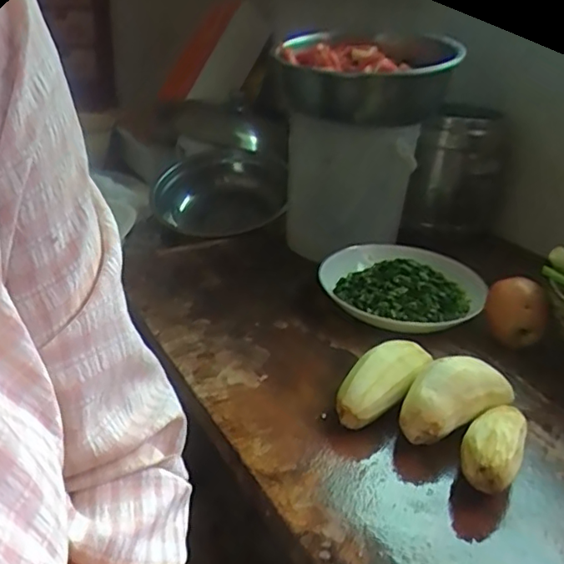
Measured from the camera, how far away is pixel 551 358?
2.120ft

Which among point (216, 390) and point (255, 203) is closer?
point (216, 390)

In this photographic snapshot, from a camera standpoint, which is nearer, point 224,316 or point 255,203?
point 224,316

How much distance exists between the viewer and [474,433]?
47.2 centimetres

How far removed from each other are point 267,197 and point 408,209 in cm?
25.3

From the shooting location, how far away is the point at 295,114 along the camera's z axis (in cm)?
85.2

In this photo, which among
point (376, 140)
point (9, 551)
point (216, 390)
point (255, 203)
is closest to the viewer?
point (9, 551)

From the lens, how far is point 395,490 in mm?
459

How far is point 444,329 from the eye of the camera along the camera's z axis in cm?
65.3

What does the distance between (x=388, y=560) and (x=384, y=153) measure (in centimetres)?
59.5

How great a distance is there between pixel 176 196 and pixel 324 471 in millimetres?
675

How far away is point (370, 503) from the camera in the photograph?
1.472 ft

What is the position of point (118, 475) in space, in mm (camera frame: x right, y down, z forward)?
(-81, 96, 288)

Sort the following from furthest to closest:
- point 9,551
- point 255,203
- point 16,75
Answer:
point 255,203
point 16,75
point 9,551

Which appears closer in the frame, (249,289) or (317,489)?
(317,489)

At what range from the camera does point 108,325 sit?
0.897 feet

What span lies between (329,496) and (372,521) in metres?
0.038

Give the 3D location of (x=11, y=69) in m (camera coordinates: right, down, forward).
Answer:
(-0.102, -0.080, 0.217)

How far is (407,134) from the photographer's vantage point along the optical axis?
0.789 meters

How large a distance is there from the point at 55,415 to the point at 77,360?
1.01 inches

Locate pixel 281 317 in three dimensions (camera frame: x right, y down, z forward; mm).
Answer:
(-1, 44, 712)

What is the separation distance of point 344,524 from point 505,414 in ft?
0.564

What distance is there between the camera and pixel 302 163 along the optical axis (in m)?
0.862
